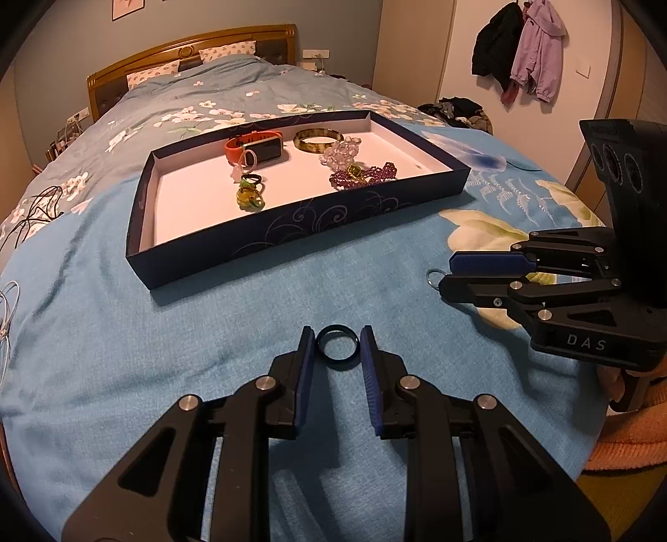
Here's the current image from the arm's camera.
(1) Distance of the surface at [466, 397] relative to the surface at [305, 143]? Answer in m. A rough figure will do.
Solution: A straight line from the surface at [305, 143] to the surface at [466, 397] would be 0.28 m long.
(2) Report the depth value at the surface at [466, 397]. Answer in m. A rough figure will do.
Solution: Relative to the camera, the surface at [466, 397] sits at a depth of 0.11 m.
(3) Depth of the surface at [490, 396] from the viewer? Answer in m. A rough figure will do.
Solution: The z-distance from the camera to the surface at [490, 396] is 0.07 m.
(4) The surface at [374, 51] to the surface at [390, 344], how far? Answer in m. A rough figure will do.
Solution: The surface at [390, 344] lies at a distance from the surface at [374, 51] of about 2.86 m.
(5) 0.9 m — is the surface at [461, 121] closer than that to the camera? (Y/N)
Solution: N
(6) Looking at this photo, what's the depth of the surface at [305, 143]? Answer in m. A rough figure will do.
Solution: The depth of the surface at [305, 143] is 0.26 m.
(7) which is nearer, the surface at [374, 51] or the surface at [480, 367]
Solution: Of the surface at [374, 51] and the surface at [480, 367], nearest the camera position is the surface at [480, 367].
